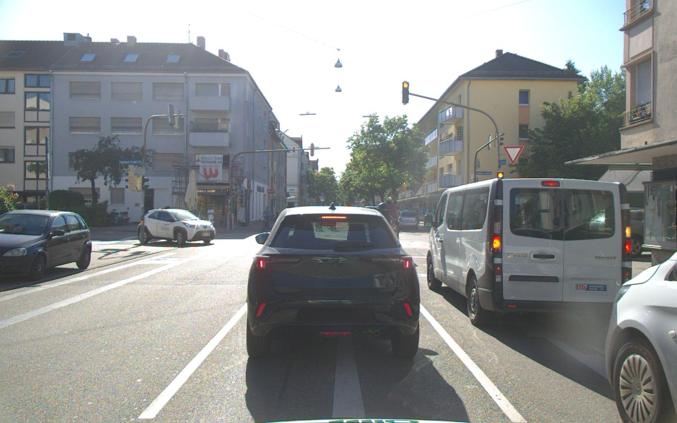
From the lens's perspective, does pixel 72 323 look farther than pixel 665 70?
No

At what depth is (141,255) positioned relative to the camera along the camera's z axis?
19.2 metres

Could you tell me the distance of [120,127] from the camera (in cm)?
4778

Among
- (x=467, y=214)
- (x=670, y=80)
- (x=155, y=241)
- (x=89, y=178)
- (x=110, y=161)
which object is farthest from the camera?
(x=110, y=161)

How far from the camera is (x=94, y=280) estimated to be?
12.4m

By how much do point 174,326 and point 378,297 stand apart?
3.27 meters

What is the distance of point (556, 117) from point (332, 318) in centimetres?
3970

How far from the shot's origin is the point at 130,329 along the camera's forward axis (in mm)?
6936

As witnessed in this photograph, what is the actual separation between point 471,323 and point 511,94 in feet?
142

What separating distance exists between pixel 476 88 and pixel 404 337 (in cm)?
4511

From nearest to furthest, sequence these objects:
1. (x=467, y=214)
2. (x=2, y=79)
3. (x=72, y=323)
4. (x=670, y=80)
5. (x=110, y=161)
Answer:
1. (x=72, y=323)
2. (x=467, y=214)
3. (x=670, y=80)
4. (x=110, y=161)
5. (x=2, y=79)

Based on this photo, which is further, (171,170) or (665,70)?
(171,170)

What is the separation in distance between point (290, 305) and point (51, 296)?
6.65 meters

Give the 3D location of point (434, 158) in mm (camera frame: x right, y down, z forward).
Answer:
(9889, -5153, 61863)

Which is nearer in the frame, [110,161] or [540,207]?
[540,207]

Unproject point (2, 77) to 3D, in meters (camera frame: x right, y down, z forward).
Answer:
(-28.58, -10.41, 47.63)

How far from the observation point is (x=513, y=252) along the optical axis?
7.15 meters

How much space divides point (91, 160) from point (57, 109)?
1118 centimetres

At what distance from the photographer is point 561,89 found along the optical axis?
48090 mm

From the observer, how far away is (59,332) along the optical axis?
710cm

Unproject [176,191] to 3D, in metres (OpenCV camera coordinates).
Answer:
(-13.27, -1.21, 45.19)

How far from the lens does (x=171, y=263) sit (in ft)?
53.1

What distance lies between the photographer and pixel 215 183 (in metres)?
47.5
